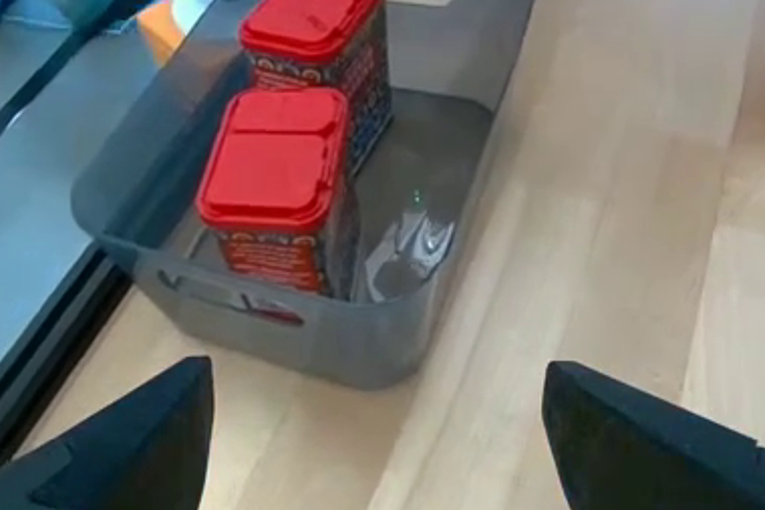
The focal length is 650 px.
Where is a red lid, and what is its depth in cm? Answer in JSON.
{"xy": [272, 172], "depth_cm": 23.0}
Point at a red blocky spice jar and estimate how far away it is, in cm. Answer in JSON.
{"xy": [313, 31], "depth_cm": 27.1}
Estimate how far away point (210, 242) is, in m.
0.33
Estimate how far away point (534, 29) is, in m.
0.38
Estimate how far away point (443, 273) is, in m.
0.23
